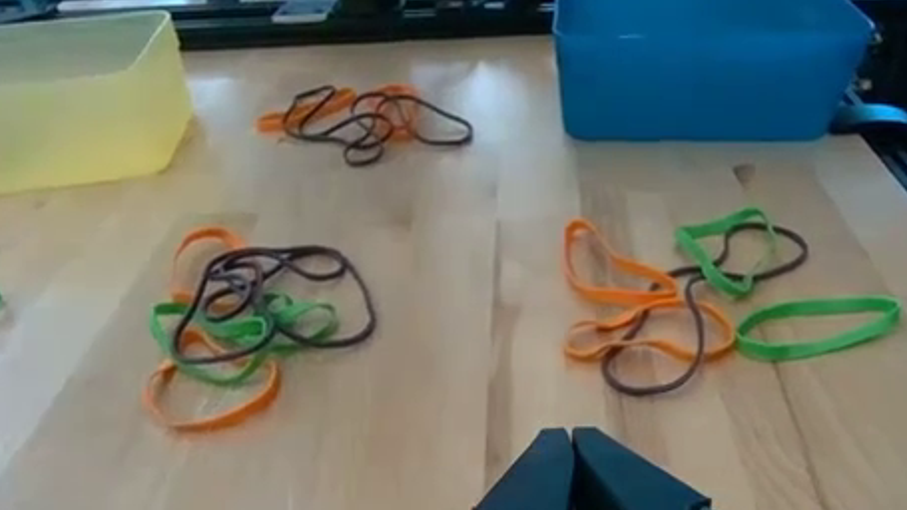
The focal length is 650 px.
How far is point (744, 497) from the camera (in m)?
0.226
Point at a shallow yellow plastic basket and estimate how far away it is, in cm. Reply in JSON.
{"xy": [28, 106], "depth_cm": 37.5}
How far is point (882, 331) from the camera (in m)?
0.283
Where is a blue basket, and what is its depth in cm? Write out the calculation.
Position in the image: (692, 64)
Edge pixels: (559, 64), (858, 64)
Size in the image = 858 - 559 = 299 px
True size ≈ 17.3 cm
Depth = focal length * true size / size in the image = 650 * 17.3 / 299 = 37.6 cm
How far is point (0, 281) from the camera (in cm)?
33.9
